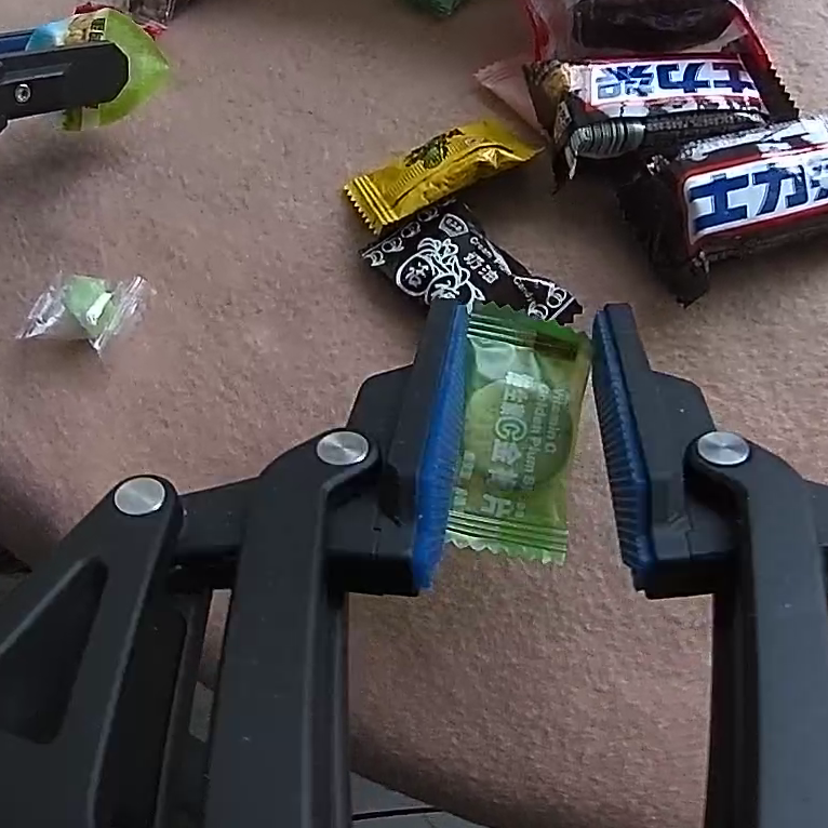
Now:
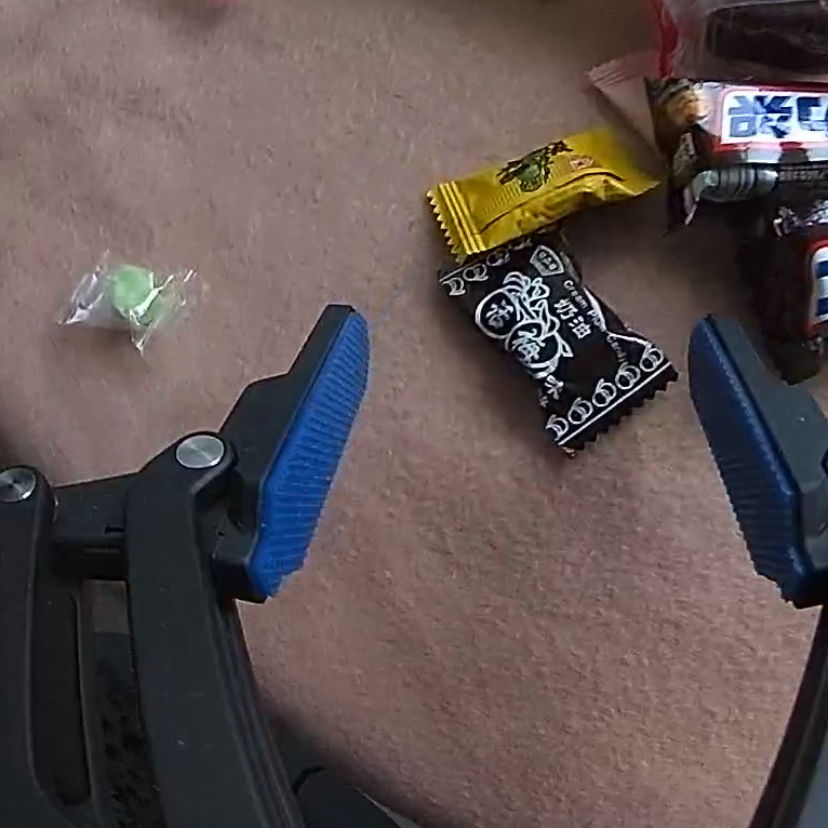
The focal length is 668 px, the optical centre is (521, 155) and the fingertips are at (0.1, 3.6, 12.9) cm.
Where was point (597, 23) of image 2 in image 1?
[481, 36]
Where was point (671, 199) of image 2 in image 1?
[556, 161]
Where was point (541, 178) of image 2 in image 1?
[440, 156]
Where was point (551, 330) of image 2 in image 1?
[464, 280]
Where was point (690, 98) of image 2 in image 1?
[561, 74]
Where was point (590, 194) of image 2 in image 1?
[484, 163]
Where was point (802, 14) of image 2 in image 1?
out of view
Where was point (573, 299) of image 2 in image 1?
[479, 252]
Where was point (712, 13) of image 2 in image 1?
[574, 5]
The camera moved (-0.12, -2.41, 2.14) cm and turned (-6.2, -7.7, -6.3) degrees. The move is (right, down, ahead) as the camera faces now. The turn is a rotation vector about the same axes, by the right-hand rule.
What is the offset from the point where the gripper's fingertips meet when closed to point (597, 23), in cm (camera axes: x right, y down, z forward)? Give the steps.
Same point in image 1: (481, 36)
Lens distortion: small
Without the rotation = (481, 36) rotated by (6.2, 7.7, 6.3) degrees = (589, -39)
Parallax in y = -39 - 23 = -62 px
Pixels from centre = -39 - 155 = -194 px
Depth = (focal length * move down - pixels from centre * move ahead) / parallax = (668 * (-2.41) - (-194) * 2.14) / (-62) = (-1609.88 - (-415.16)) / (-62) = -1194.72 / (-62) = 19.3 cm
Right of the camera = (x - centre x) * depth / focal length = (597 - 521) * 19.3 / 668 = 2.2 cm
Down from the camera = (y - centre y) * depth / focal length = (23 - 155) * 19.3 / 668 = -3.8 cm
From the fingertips = (right, down, depth) - fingertips = (2.2, -3.8, 19.3) - (0.1, 3.6, 12.9) = (2.1, -7.4, 6.4) cm
Between the fingers? no
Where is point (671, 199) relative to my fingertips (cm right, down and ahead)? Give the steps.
Same point in image 1: (556, 161)
Lens distortion: small
Without the rotation = (556, 161) rotated by (6.2, 7.7, 6.3) degrees = (651, 97)
Parallax in y = 97 - 199 = -102 px
Pixels from centre = 97 - 155 = -58 px
Depth = (focal length * move down - pixels from centre * move ahead) / parallax = (668 * (-2.41) - (-58) * 2.14) / (-102) = (-1609.88 - (-124.12)) / (-102) = -1485.76 / (-102) = 14.6 cm
Right of the camera = (x - centre x) * depth / focal length = (671 - 521) * 14.6 / 668 = 3.3 cm
Down from the camera = (y - centre y) * depth / focal length = (199 - 155) * 14.6 / 668 = 1.0 cm
From the fingertips = (right, down, depth) - fingertips = (3.3, 1.0, 14.6) - (0.1, 3.6, 12.9) = (3.2, -2.6, 1.7) cm
Between the fingers? no
